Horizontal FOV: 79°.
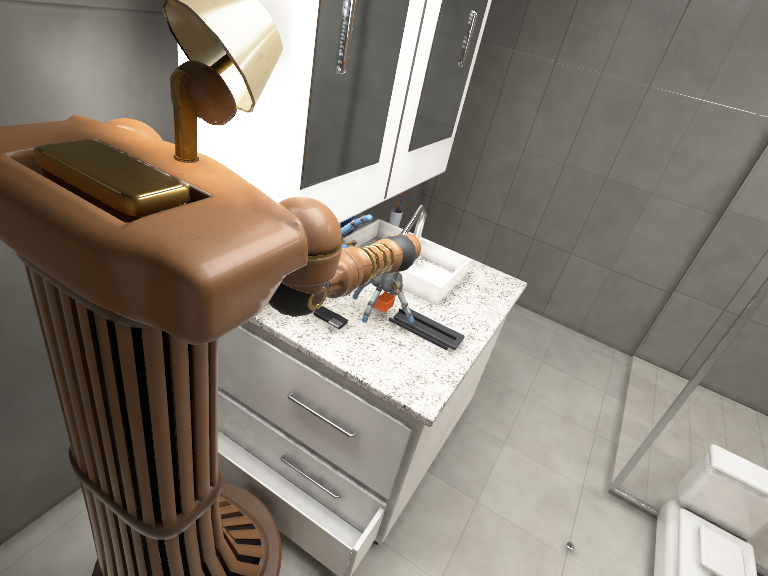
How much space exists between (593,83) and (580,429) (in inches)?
86.84

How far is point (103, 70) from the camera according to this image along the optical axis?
1348 millimetres

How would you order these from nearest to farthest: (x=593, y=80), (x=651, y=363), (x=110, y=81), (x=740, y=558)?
(x=110, y=81) < (x=740, y=558) < (x=593, y=80) < (x=651, y=363)

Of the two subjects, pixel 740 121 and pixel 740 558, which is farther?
pixel 740 121

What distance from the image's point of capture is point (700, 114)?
281.5 cm

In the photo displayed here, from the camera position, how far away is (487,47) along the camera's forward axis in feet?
10.702

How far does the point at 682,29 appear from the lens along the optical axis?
270.4cm

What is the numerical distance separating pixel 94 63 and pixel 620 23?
2.891 metres

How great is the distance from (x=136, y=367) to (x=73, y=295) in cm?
15.7

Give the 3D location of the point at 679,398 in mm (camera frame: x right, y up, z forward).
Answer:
(1318, -493, 2078)

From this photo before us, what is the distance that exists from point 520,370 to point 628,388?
74.4 cm

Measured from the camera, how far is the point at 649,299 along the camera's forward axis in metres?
3.375

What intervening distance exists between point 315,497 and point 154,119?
5.333 ft

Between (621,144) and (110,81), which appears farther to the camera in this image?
(621,144)

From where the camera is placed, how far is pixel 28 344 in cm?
150.4

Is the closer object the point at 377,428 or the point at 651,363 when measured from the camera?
the point at 377,428

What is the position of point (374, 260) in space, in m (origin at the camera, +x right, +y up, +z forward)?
(-0.023, 0.065, 1.104)

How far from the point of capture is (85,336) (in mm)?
791

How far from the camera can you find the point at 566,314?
373.6 centimetres

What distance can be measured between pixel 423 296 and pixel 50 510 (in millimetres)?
1755

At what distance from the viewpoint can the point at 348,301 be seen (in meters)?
1.938

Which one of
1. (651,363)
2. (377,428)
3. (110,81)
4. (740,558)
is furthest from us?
(651,363)

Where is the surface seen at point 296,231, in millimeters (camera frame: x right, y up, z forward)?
(-138, 89, 736)
